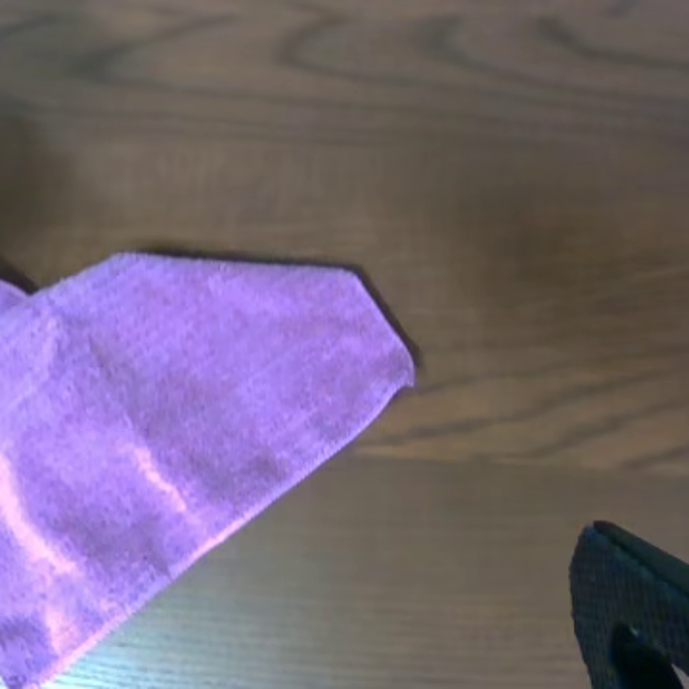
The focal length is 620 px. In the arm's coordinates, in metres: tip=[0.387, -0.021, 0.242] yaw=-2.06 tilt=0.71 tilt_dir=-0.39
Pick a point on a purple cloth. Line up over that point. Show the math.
Purple cloth: pixel (98, 412)
Where the gripper would land: (305, 534)
Gap right in the image: about -0.109 m
Gap up in the image: about 0.062 m
Image right, in the arm's axes = (cos(yaw), sin(yaw)) = (cos(-2.06), sin(-2.06)) = (-0.470, -0.883)
Image up, in the arm's axes = (-sin(yaw), cos(yaw)) = (0.883, -0.470)
Move = gap right * image right + gap up * image up = -0.109 * (-0.470, -0.883) + 0.062 * (0.883, -0.470) = (0.106, 0.067) m
New position = tip + move = (0.387, -0.021) + (0.106, 0.067) = (0.493, 0.046) m
Distance to move = sqrt(0.106^2 + 0.067^2) = 0.125 m
Lined up already (within 0.02 m)? 0.125 >= 0.02, so no
